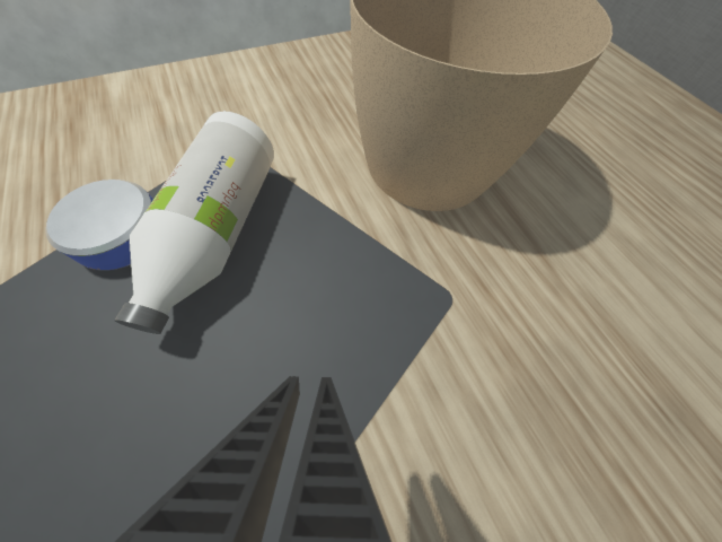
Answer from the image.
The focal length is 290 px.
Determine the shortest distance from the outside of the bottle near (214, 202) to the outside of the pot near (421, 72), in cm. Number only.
9.1
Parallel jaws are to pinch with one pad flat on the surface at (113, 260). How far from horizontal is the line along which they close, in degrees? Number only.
0
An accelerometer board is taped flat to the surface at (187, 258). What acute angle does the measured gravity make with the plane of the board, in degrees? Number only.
35
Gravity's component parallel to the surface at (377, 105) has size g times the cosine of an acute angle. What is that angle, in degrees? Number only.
5
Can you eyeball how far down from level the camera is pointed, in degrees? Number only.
62
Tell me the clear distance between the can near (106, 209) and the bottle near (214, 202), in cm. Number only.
1.3
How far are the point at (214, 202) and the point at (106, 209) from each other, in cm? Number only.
11.1
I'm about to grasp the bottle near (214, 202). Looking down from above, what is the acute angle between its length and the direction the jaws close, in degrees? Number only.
81
